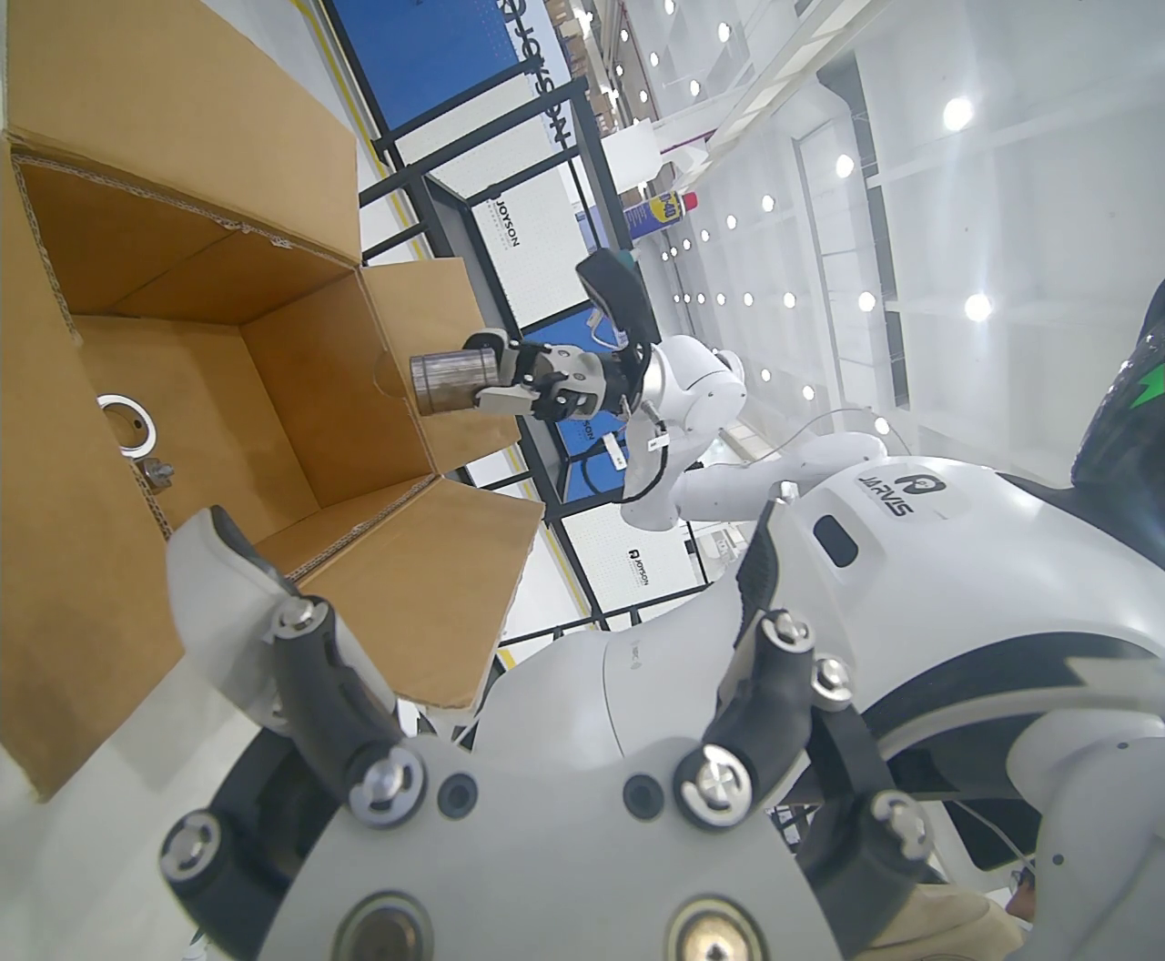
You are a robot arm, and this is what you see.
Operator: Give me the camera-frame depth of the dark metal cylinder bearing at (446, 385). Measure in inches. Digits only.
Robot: 14.0
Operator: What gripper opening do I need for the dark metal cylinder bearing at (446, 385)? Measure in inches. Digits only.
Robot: 1.9
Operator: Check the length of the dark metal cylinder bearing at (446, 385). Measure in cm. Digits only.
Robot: 6.9
